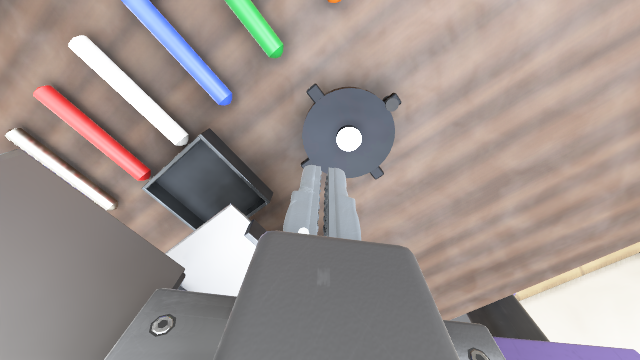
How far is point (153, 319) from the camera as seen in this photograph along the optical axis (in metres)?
0.053

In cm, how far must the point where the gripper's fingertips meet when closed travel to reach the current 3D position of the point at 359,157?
9.6

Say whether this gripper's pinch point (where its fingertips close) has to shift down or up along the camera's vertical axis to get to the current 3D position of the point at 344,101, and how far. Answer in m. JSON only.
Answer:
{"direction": "up", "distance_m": 0.070}

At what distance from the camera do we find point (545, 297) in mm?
1464

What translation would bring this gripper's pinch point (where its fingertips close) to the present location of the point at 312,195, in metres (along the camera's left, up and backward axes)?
(0.006, -0.009, 0.041)

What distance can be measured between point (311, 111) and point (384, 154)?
8.4cm

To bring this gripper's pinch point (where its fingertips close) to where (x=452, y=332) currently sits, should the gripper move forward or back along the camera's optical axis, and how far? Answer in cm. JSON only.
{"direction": "back", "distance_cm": 11.0}

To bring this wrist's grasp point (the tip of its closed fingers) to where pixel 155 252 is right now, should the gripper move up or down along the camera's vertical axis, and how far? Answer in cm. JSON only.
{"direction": "down", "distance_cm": 3.9}

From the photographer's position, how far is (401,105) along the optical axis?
264 millimetres

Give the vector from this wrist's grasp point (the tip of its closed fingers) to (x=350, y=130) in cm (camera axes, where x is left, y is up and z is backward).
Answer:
(-2.6, 4.5, -6.5)

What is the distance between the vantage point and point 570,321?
4.349ft

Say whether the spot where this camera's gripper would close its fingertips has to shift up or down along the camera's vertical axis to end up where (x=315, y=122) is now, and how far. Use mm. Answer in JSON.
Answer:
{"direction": "up", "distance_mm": 53}

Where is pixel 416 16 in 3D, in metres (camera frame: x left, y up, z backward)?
(-0.088, 0.149, -0.228)

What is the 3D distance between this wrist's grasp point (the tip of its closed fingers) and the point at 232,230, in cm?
11.4

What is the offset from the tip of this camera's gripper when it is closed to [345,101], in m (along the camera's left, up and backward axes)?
(-0.021, 0.070, -0.061)

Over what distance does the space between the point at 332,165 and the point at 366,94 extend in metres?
0.076

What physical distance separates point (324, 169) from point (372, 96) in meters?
0.084

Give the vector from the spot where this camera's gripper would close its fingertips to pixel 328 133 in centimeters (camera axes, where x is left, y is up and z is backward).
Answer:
(-0.6, 4.4, -7.5)

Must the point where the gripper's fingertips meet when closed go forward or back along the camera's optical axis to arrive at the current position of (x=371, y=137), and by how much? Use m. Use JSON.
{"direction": "forward", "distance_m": 0.076}

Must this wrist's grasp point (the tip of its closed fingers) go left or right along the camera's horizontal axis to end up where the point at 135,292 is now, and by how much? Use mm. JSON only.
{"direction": "left", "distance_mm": 85}
